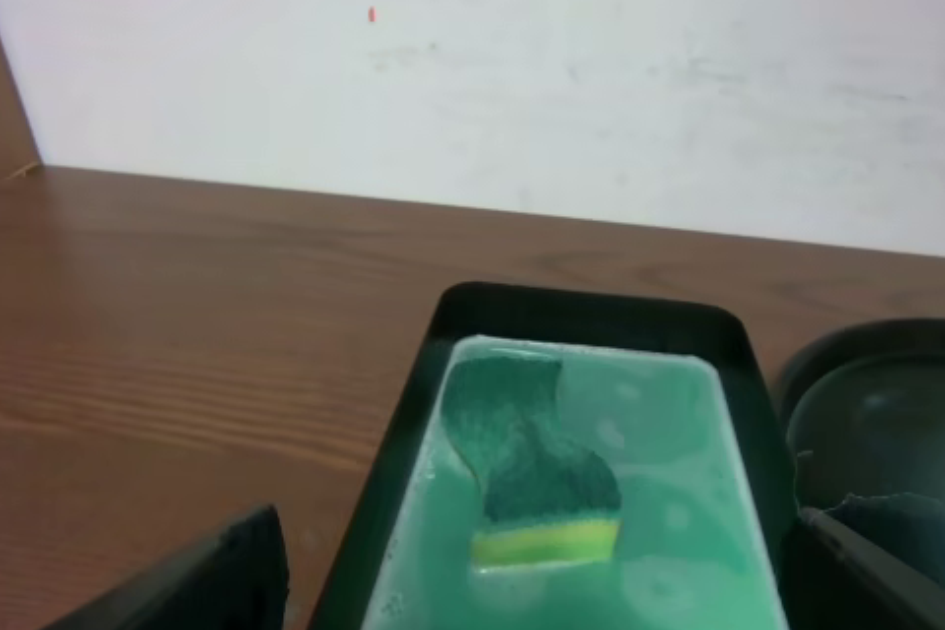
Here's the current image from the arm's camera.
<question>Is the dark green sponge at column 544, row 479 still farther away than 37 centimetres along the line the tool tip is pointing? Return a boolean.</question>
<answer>False</answer>
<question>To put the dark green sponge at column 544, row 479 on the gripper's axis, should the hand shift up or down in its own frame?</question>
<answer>Down</answer>
